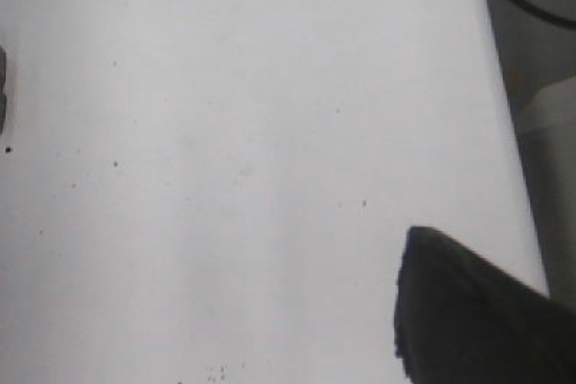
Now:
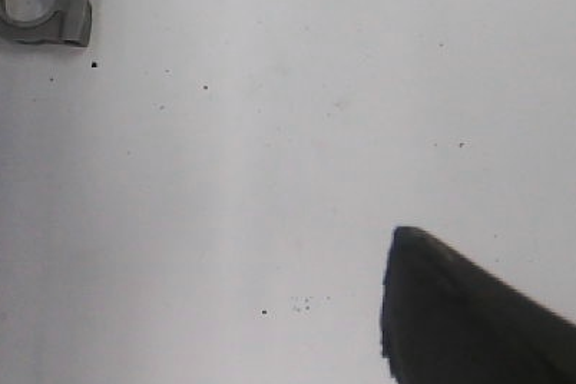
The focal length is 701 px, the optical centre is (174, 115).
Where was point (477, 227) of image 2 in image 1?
[386, 284]
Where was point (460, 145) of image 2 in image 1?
[363, 204]
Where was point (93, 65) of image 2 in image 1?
[7, 150]
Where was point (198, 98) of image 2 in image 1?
[108, 175]
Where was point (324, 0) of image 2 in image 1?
[225, 75]
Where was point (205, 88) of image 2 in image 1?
[115, 164]
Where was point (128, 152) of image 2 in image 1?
[40, 232]
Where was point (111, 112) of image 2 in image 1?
[24, 194]
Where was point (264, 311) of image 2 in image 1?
[179, 383]
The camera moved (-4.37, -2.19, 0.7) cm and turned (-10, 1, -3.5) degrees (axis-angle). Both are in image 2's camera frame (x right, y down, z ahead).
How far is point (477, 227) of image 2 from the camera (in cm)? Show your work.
Same point in image 1: (386, 284)
Lens distortion: small
With the camera's turn undone = (386, 284) rotated by (10, -1, 3.5) degrees = (360, 170)
Shift in x = 360 − 477 = -117 px
Pixels from centre = 360 − 174 = 186 px
Depth = (focal length × move right − pixels from centre × move ahead) ÷ shift = (701 × (-4.37) − 186 × 0.7) ÷ (-117) = (-3063.37 − 130.2) ÷ (-117) = -3193.57 ÷ (-117) = 27.3 cm
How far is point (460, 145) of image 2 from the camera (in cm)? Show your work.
Same point in image 1: (363, 204)
Lens distortion: small
With the camera's turn undone = (363, 204) rotated by (10, -1, 3.5) degrees = (346, 92)
Shift in x = 346 − 460 = -114 px
Pixels from centre = 346 − 174 = 172 px
Depth = (focal length × move right − pixels from centre × move ahead) ÷ shift = (701 × (-4.37) − 172 × 0.7) ÷ (-114) = (-3063.37 − 120.4) ÷ (-114) = -3183.77 ÷ (-114) = 27.9 cm
